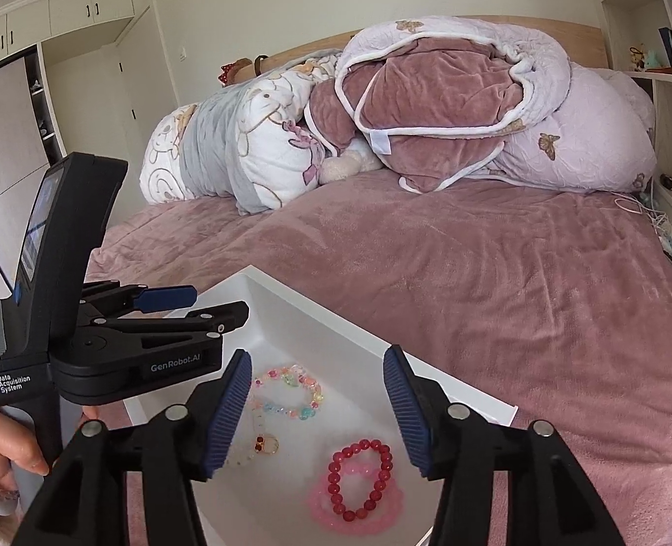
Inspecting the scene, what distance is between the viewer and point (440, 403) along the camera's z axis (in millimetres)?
80

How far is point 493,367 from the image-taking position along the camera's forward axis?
0.278 metres

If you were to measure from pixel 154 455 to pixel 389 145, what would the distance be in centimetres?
73.0

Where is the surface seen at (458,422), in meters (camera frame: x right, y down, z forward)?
(0.034, 0.040, 0.069)

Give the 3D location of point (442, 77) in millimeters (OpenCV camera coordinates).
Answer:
(240, -427, 534)

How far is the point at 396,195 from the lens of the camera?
25.08 inches

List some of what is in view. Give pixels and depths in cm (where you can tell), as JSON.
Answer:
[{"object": "white tray", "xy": [420, 366]}, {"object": "bracelets", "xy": [358, 482]}, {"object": "soft bed", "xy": [491, 283], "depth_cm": 38.9}]

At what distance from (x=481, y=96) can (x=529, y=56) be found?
0.249 meters

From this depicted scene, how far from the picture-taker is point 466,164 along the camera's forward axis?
640 mm

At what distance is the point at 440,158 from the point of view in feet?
2.098

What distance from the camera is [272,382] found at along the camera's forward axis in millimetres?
306

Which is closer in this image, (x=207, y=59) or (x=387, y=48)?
(x=387, y=48)

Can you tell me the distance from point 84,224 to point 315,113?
763 millimetres

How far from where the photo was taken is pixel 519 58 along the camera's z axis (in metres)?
0.524

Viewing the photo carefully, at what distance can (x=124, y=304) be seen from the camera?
17.2 centimetres

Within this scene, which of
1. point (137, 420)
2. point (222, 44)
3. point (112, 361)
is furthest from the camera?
point (222, 44)

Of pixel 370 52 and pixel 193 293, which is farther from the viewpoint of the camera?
pixel 370 52

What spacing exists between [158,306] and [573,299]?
18.61 inches
